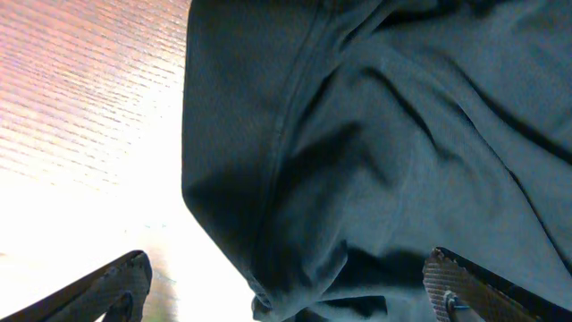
How far away from the viewer does the point at <319, 93> sit, in inches? Answer in a sentence.

The estimated depth of the point at <319, 93> from the camera is 7.5 inches.

Which is closer to where the photo was taken from, the point at <255, 271> or the point at <159, 46>? Answer in a sentence.

Between the point at <255, 271> and the point at <159, 46>, the one more in the foreground is the point at <159, 46>.

How far does the camera sit from the point at <385, 217>, in inches? Answer in a sentence.

From the lens, the point at <385, 217> is about 8.8 inches away.

Does the point at <282, 73> sit beyond the 4.6 inches mark from the camera? (yes/no)

yes

Is the point at <36, 145> less than 4.5 inches out from the lens? (yes/no)

no

For the log: distance between the point at <159, 46> and the point at <319, 93>, in inches? Answer in a sentence.

The point at <159, 46> and the point at <319, 93> sit about 4.0 inches from each other.

what is distance of the point at <267, 118> to the camera
(in inches) Answer in a sentence.

Along the camera's viewing axis, the point at <267, 118> is 7.4 inches out.

